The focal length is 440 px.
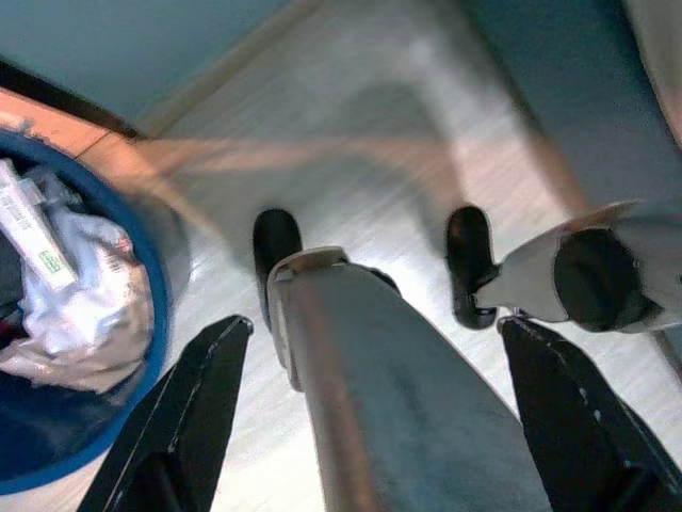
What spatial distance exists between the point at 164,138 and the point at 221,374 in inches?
22.72

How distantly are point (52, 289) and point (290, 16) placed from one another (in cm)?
47.0

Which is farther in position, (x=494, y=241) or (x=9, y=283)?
(x=494, y=241)

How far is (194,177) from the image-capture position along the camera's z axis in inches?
23.46

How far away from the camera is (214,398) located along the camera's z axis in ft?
0.284

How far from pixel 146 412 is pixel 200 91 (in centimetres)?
59.2

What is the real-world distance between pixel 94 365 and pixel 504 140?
0.614 meters

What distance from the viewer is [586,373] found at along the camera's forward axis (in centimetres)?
8.3

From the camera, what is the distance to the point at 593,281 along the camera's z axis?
1.096ft

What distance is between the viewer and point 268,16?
57.6 cm

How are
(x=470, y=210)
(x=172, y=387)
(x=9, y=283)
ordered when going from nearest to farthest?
(x=172, y=387) → (x=9, y=283) → (x=470, y=210)

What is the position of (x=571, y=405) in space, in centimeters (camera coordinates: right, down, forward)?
(4.3, 2.9, 8.2)

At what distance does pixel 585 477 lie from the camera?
7.7 centimetres

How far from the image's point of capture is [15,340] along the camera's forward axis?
381 millimetres

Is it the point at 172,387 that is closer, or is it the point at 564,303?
the point at 172,387

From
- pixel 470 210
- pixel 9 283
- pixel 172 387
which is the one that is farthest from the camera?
pixel 470 210

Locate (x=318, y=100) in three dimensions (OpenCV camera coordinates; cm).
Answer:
(-3.9, -22.2, 62.4)

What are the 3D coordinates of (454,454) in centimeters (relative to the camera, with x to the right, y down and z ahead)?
(2.9, 5.4, 11.7)

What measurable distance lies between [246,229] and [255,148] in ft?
0.374

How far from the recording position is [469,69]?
0.655 meters

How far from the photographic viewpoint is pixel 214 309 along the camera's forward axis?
0.628 m

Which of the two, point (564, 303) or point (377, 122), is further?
point (377, 122)
